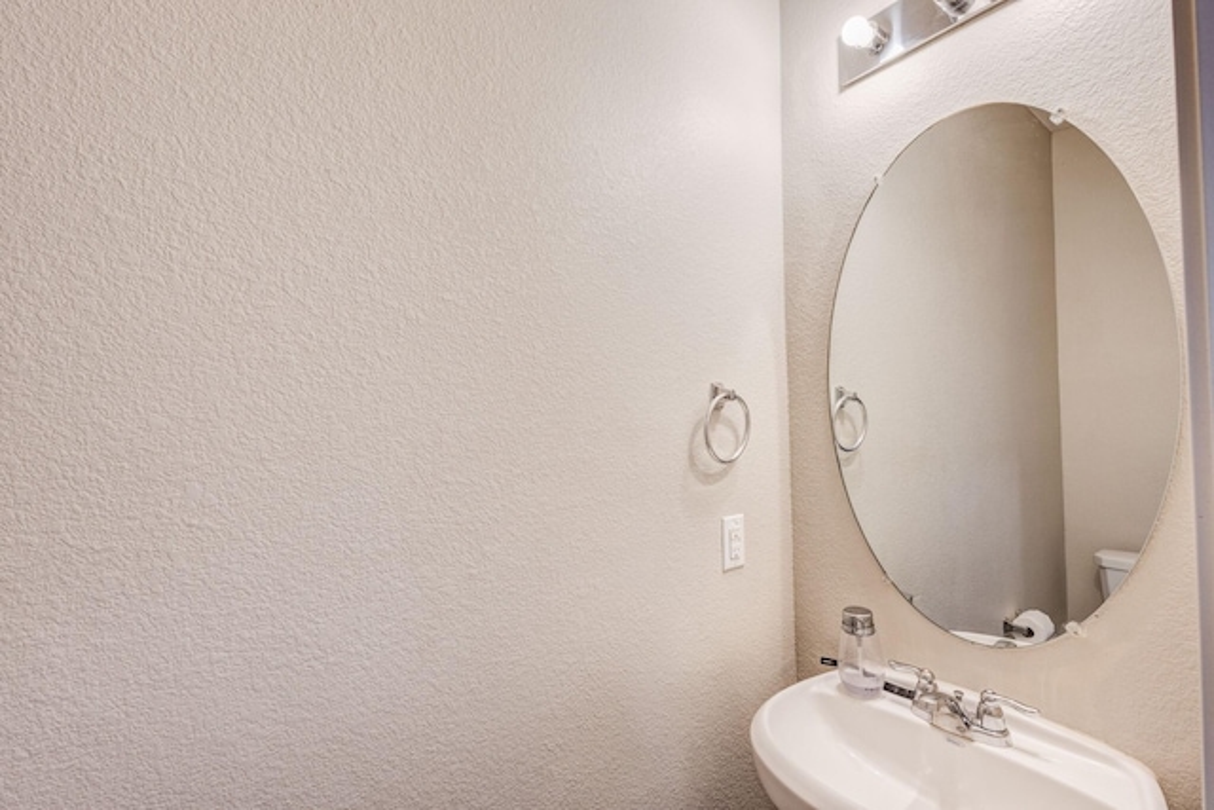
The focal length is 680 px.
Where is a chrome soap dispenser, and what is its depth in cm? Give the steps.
Position in the image: (860, 655)
Opposite edges: (854, 606), (865, 699)
Size in the image = sqrt((865 - 854)^2 + (699 - 606)^2) = 94 px
Physical size: about 17.4 cm
Distance from the camera = focal length * physical size / size in the image = 680 * 17.4 / 94 = 125.9 cm
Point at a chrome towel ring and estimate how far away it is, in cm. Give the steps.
Position in the image: (719, 403)
Opposite edges: (719, 384), (729, 463)
Size in the image = sqrt((729 - 719)^2 + (463 - 384)^2) = 80 px
Physical size: about 16.0 cm
Distance from the camera = focal length * physical size / size in the image = 680 * 16.0 / 80 = 136.0 cm
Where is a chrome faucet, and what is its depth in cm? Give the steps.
Position in the image: (956, 710)
Opposite edges: (890, 666), (1010, 733)
Size in the image = sqrt((1010 - 890)^2 + (733 - 666)^2) = 137 px
Physical size: about 22.5 cm
Distance from the camera = focal length * physical size / size in the image = 680 * 22.5 / 137 = 111.7 cm
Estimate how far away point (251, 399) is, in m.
0.904
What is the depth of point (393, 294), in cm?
100.6
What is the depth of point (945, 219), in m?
1.275
